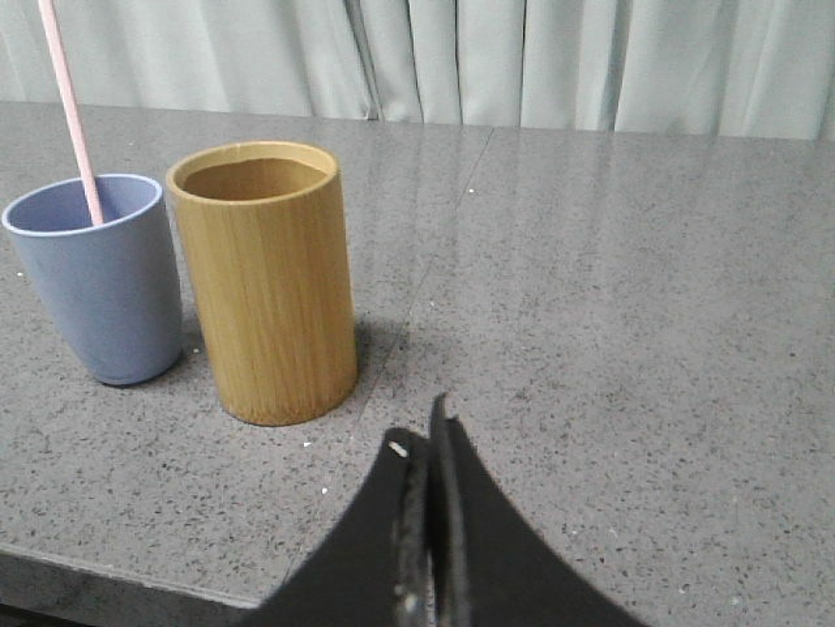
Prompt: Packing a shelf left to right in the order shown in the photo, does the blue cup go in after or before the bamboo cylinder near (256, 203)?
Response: Before.

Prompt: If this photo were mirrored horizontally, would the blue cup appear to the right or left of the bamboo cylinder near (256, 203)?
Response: Right.

